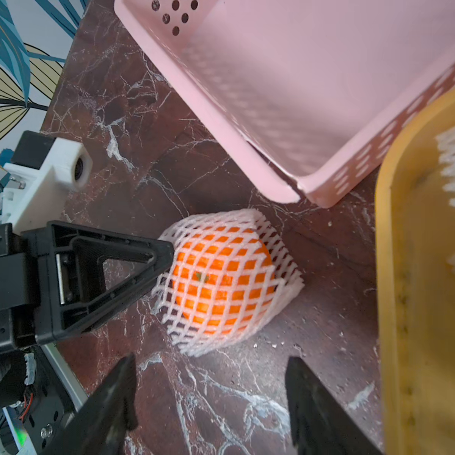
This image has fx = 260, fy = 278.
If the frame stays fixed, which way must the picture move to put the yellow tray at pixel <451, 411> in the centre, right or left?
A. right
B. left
B.
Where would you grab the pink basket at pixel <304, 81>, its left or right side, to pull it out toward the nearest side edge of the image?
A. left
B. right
B.
